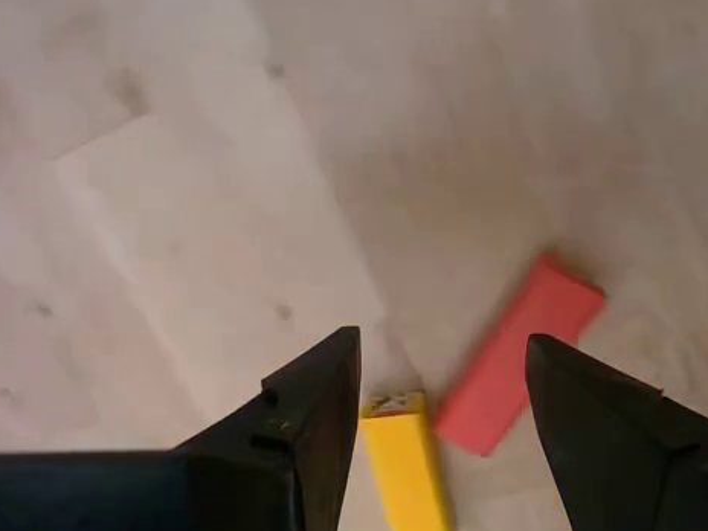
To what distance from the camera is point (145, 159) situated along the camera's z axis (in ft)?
0.609

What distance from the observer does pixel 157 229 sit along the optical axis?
0.194 m

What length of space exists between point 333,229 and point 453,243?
0.043m

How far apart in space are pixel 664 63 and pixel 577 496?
128 mm

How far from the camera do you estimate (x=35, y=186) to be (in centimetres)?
20.0

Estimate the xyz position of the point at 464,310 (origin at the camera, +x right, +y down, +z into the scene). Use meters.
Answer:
(0.040, 0.016, 0.177)

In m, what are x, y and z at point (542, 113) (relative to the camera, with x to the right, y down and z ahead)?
(0.059, -0.048, 0.150)

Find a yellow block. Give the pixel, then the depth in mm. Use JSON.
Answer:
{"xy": [406, 467], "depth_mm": 187}

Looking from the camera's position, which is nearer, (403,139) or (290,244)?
(403,139)

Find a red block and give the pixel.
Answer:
[519,371]

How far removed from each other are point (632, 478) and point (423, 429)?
125 mm

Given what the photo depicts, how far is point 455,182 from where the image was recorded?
0.163m

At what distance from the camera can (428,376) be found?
0.189 metres

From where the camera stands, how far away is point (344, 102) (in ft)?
0.535

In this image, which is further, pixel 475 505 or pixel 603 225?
pixel 475 505

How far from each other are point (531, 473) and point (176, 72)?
0.200 metres

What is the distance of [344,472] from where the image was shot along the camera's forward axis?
88 mm

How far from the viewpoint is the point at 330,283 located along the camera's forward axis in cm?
18.5

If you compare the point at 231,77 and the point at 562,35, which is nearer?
the point at 562,35
